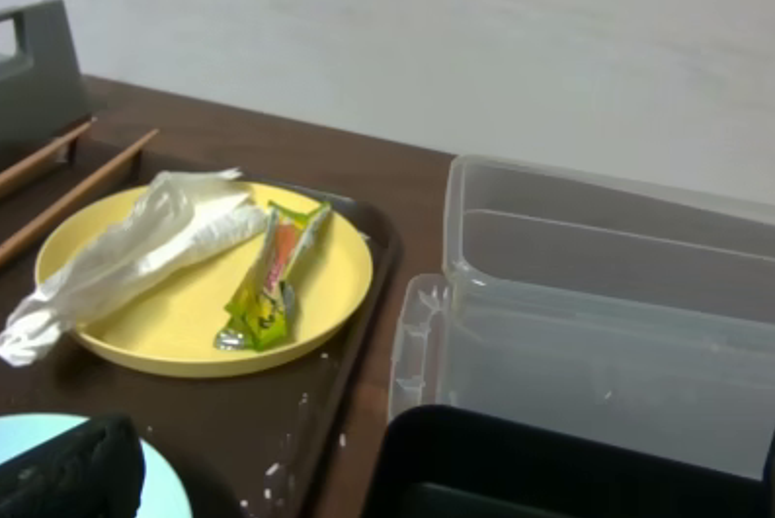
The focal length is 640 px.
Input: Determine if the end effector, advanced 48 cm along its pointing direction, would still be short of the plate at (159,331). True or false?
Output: false
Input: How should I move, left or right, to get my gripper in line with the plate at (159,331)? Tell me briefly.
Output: Left, judging by the image.
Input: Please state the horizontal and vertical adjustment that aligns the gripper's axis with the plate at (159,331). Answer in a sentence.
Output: It's 15.5 cm left and 11.5 cm down in the gripper's frame.
